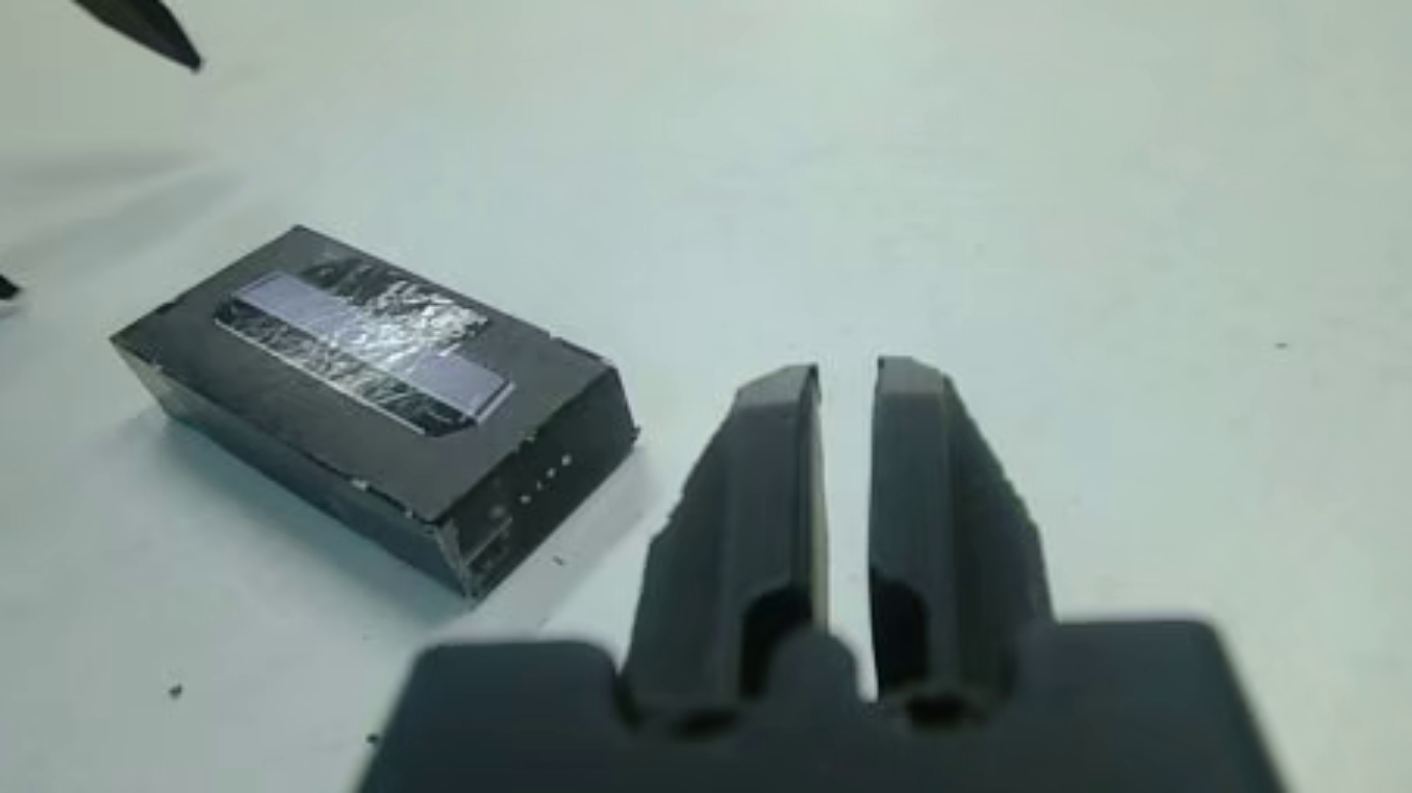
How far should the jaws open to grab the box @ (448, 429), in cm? 5.8 cm
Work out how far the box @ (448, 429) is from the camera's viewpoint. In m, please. 0.193 m
